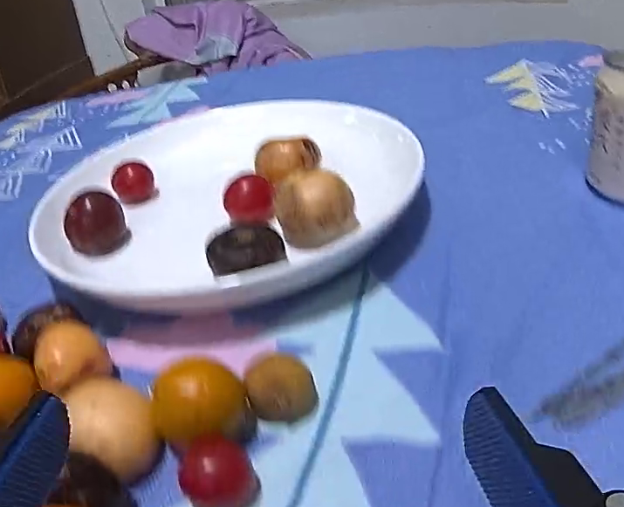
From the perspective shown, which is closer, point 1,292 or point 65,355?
point 65,355

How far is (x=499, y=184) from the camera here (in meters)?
0.35

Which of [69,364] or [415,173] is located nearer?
[69,364]

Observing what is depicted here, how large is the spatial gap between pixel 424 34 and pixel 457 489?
4.443 feet

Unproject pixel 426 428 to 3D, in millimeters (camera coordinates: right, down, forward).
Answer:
(45, 68, 198)

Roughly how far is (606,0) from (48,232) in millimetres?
1445

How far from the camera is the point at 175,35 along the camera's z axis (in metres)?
1.15

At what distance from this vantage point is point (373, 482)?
0.18 metres

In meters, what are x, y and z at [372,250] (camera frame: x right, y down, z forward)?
(0.034, -0.002, 0.303)

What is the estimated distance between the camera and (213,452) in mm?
176

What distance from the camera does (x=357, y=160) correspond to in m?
0.37

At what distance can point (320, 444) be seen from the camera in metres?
0.20

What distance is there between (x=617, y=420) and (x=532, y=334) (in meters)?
0.06

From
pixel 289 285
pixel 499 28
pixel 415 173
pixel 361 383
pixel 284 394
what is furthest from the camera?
pixel 499 28

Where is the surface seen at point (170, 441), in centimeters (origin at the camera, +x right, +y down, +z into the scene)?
(-5.2, 7.2, 19.0)

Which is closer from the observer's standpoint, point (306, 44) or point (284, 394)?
point (284, 394)

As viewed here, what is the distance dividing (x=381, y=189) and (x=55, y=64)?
132.5 centimetres

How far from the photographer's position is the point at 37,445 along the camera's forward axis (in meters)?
0.09

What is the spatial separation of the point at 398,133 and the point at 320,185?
0.10 m

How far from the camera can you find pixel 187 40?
114.5 cm

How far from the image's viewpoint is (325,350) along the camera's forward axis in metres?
0.24

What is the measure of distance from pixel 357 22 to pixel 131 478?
54.15 inches

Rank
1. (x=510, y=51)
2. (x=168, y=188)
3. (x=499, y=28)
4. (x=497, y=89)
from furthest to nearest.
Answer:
(x=499, y=28) → (x=510, y=51) → (x=497, y=89) → (x=168, y=188)
